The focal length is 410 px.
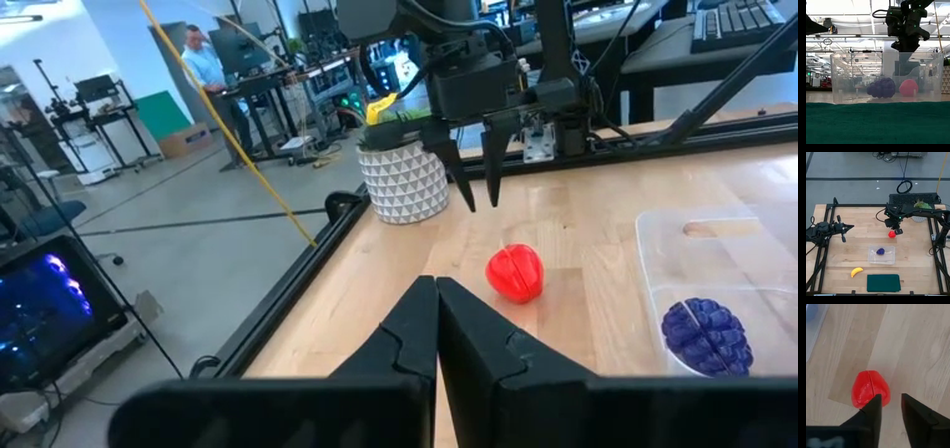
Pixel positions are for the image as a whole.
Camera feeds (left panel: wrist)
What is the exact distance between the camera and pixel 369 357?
0.212 ft

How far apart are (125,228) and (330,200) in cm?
401.7

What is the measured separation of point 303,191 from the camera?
3550 mm

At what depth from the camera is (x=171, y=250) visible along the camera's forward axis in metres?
3.076

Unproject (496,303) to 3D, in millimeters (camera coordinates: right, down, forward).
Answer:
(101, 81, 431)

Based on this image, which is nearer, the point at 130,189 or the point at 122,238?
the point at 122,238

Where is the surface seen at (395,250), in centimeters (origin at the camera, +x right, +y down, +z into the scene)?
(-0.9, 3.3, 58.1)

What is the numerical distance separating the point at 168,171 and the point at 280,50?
95.92 inches

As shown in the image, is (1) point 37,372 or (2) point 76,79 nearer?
(1) point 37,372

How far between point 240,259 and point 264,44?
245.0 centimetres

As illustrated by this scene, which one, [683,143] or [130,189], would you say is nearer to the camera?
[683,143]

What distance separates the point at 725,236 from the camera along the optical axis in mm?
432

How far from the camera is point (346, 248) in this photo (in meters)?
0.622

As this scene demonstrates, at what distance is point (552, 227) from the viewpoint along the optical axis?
53.2 centimetres

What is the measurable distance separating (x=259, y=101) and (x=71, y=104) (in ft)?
8.008

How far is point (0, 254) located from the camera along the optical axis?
1.782 m

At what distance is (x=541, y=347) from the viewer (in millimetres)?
68

